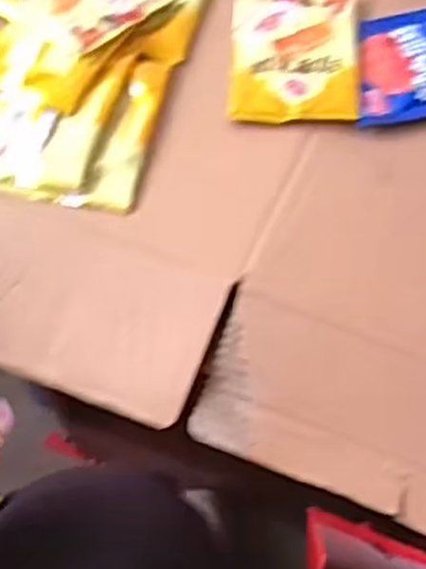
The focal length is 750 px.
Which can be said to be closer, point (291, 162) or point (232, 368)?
point (232, 368)

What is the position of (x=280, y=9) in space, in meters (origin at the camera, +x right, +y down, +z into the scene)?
(0.060, -0.236, 0.676)

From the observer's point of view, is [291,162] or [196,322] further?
[291,162]

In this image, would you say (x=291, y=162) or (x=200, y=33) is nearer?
(x=291, y=162)

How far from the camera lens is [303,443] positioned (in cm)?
50.2

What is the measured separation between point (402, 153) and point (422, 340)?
0.161m

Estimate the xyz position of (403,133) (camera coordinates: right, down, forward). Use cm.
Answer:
(15.5, -12.1, 61.3)

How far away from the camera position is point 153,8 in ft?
2.176

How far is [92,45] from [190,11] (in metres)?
0.094

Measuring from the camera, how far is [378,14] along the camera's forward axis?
26.16 inches

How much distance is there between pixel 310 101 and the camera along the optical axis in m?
0.616

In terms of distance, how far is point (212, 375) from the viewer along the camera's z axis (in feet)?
1.720

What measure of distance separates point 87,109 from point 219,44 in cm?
13.0

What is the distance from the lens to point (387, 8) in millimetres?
667

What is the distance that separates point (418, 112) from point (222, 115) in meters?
0.156

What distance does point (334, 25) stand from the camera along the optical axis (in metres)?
0.657

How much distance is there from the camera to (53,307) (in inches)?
22.02

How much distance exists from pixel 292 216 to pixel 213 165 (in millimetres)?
75

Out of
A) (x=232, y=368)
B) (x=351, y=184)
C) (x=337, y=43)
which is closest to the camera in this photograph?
(x=232, y=368)

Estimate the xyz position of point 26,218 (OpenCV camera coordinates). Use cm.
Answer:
(-13.8, -4.8, 57.7)

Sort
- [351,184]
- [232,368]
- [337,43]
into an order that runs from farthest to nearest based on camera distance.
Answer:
[337,43], [351,184], [232,368]

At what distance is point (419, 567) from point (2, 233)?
392 millimetres

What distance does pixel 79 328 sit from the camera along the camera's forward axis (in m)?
0.551
